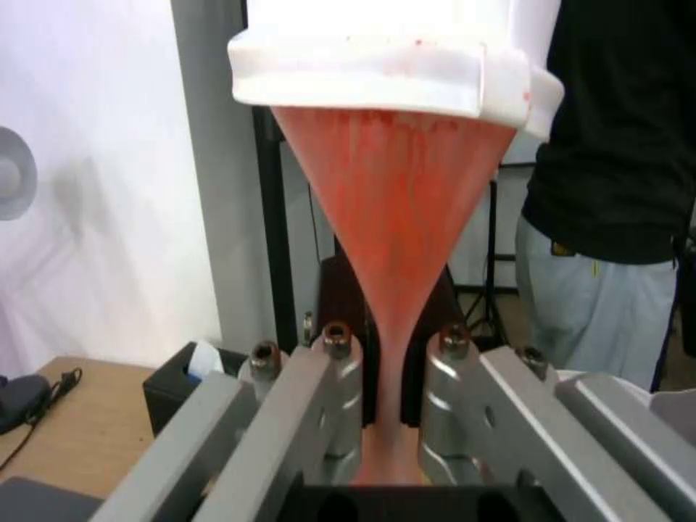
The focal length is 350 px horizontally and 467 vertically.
I need the actual distance from the surface at (x=82, y=92) to the surface at (x=38, y=278), not the on-screen one.
around 0.431 m
I need the actual distance from the surface at (x=149, y=345) to the surface at (x=588, y=188), not the on-screen one.
around 1.030 m
I need the actual distance from the surface at (x=93, y=446) to the surface at (x=136, y=19), not the on-screen one.
around 0.607 m
Which is closer: the surface at (x=149, y=345), the surface at (x=82, y=92)?
the surface at (x=82, y=92)
Who's closer to the camera, the surface at (x=136, y=19) or the surface at (x=333, y=267)?
the surface at (x=333, y=267)
Which of the surface at (x=93, y=446) and the surface at (x=38, y=278) is at the front, depth-wise?
the surface at (x=93, y=446)
At what distance from the camera does the surface at (x=588, y=188) appear?
around 0.743 m
